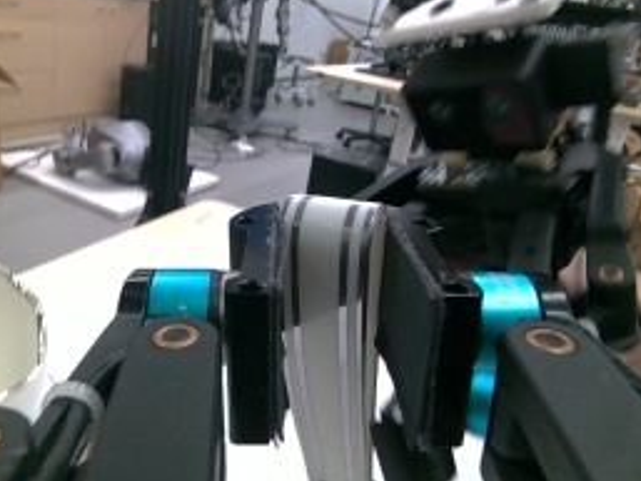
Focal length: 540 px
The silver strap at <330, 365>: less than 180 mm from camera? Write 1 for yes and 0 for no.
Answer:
1
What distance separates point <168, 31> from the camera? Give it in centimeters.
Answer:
Point <168, 31> lies at roughly 136.6 cm from the camera.
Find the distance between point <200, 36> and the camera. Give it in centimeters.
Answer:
Seen from the camera, point <200, 36> lies at a depth of 145.2 cm.
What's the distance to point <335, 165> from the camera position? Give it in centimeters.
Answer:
In this image, the depth of point <335, 165> is roughly 228.4 cm.
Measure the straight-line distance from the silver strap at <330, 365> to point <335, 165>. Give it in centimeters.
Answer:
The silver strap at <330, 365> and point <335, 165> are 220.4 cm apart.
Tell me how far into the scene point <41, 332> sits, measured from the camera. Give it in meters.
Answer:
Looking through the camera, point <41, 332> is about 0.318 m away.
